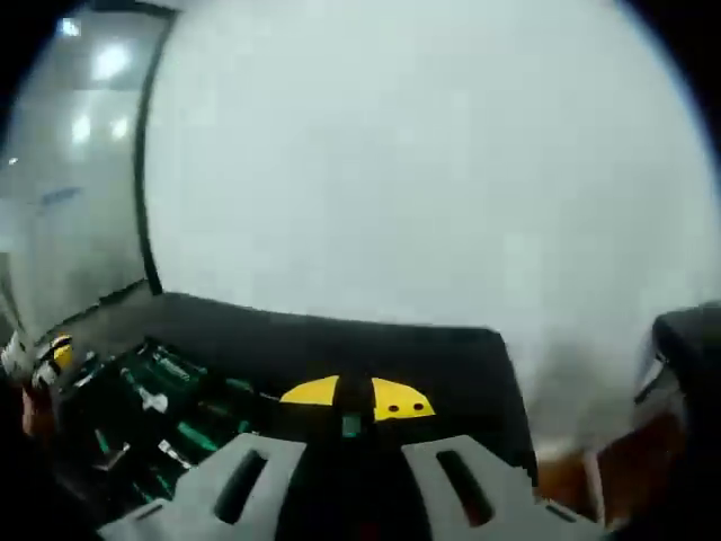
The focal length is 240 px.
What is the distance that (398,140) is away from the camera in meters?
0.392

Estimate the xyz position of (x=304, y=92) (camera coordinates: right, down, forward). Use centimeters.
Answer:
(-11.3, -37.6, 39.7)

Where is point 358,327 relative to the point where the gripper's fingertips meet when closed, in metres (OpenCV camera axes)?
(-0.010, 0.057, 0.329)

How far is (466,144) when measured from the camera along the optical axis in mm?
357

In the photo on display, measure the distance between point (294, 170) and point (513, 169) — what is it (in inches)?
17.39

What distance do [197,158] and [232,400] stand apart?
64.4 centimetres

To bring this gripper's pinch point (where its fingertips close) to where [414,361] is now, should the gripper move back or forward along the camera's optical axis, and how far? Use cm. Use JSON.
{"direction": "forward", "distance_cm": 22.2}

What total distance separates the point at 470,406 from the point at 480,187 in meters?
0.362

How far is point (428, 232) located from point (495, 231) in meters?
0.133

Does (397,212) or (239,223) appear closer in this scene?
(397,212)

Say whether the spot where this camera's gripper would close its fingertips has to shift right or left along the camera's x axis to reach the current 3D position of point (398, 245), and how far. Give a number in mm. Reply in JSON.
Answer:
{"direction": "right", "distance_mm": 69}

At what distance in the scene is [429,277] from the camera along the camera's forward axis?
18.69 inches

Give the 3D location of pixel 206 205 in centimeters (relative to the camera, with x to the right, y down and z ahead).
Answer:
(-43.6, -18.5, 57.2)

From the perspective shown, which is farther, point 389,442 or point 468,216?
point 468,216

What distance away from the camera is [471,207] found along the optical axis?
398 millimetres

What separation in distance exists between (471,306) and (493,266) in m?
0.100

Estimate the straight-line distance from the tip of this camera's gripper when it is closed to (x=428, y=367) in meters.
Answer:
0.242

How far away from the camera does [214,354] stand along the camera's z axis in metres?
0.366

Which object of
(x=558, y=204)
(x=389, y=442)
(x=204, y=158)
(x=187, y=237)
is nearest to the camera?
(x=389, y=442)

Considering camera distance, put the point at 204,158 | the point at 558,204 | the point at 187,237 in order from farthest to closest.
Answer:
the point at 187,237, the point at 204,158, the point at 558,204

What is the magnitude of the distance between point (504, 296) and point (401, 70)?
0.507 meters

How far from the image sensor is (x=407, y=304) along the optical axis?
1.674ft

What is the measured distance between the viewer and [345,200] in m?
0.464

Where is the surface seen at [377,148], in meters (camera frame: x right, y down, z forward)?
(0.038, -0.229, 0.408)

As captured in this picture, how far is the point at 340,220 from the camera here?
0.482 meters

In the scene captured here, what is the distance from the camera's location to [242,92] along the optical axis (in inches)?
16.73

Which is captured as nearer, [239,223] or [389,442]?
[389,442]
